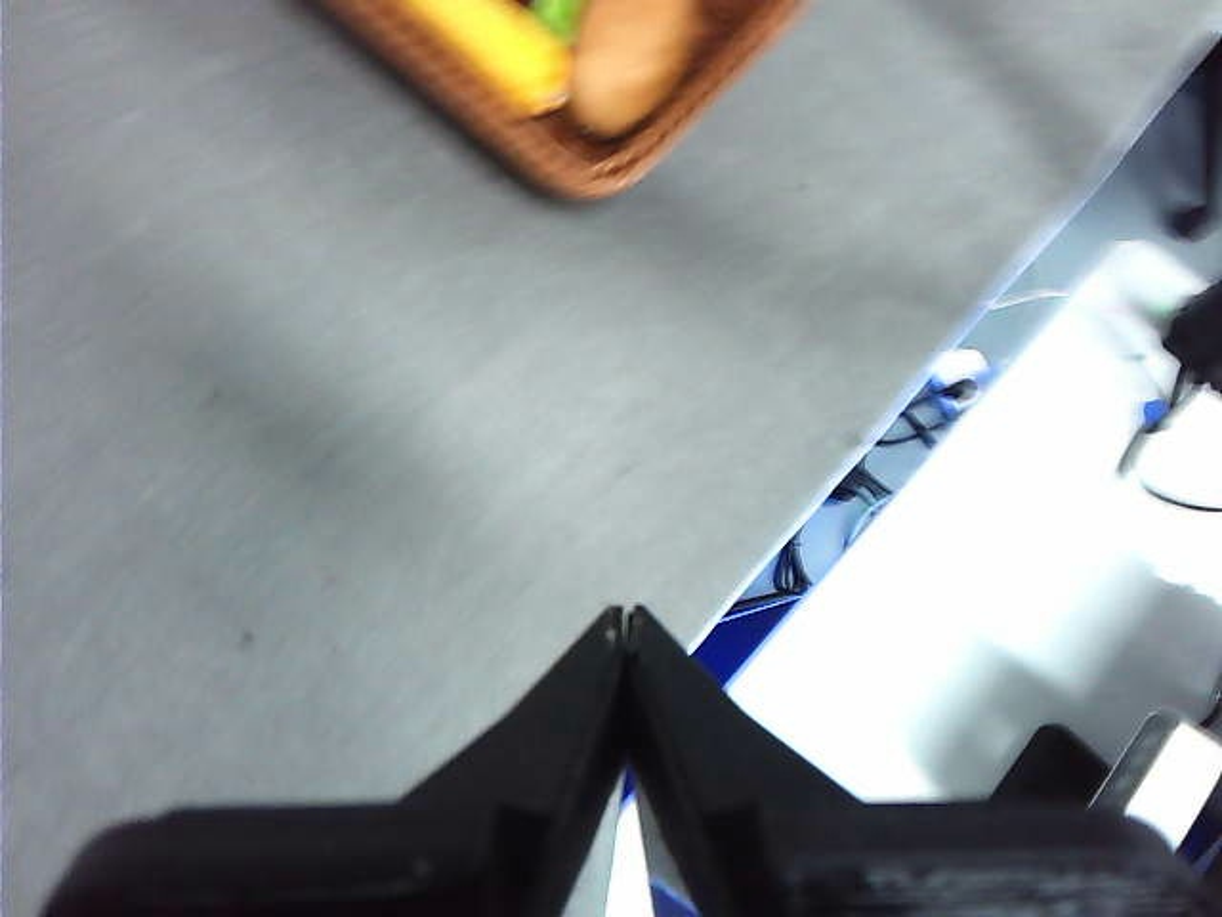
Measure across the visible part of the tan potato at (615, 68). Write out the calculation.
Physical size ≈ 6.3 cm
Opposite edges: (573, 68), (684, 68)
Size in pixels = 684 - 573 = 111 px
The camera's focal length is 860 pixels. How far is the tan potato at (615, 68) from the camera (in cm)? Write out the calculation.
Distance = focal length · physical size / size in pixels = 860 · 6.3 / 111 = 48.8 cm
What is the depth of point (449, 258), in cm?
47.4
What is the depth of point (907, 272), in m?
0.51
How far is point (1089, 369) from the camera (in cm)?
51.1
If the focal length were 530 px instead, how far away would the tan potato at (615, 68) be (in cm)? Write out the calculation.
Distance = focal length · physical size / size in pixels = 530 · 6.3 / 111 = 30.1 cm
